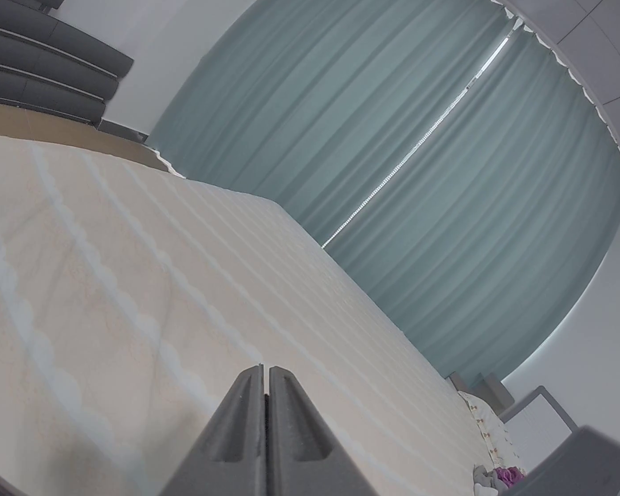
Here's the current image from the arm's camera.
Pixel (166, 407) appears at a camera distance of 11.2 cm.
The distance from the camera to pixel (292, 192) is 142.0 cm.
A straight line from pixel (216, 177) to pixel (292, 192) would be 57.1 cm long.
